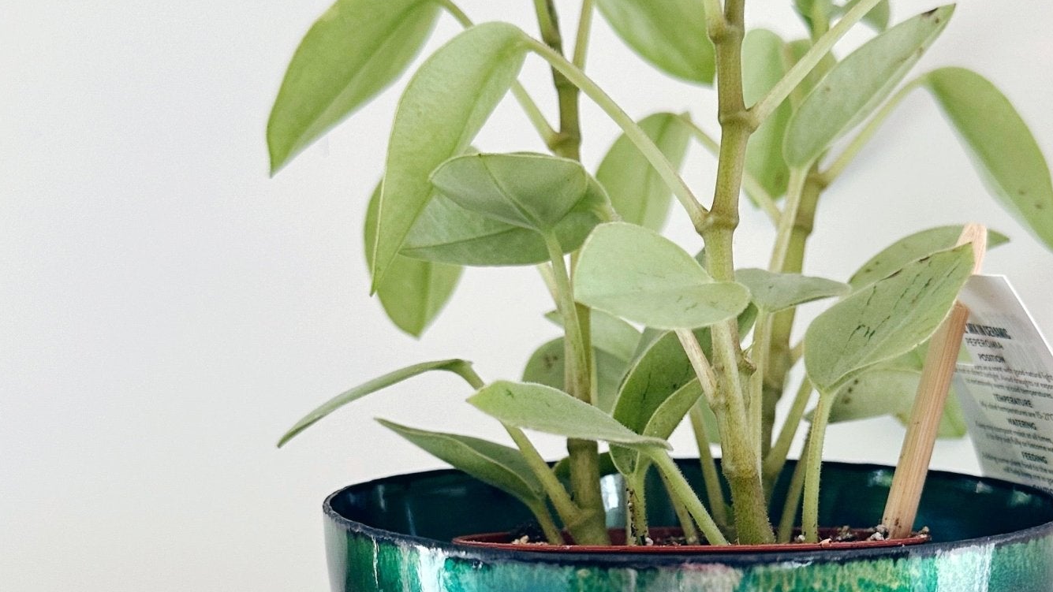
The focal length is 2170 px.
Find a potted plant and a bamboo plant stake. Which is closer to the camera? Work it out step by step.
Potted plant: at (627, 575), depth ~ 41.2 cm
Bamboo plant stake: at (927, 409), depth ~ 47.2 cm
Comparison: 41.2 < 47.2
Closer to the camera: potted plant
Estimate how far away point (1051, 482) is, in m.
0.496
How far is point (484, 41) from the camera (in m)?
0.451
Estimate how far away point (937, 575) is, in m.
0.424
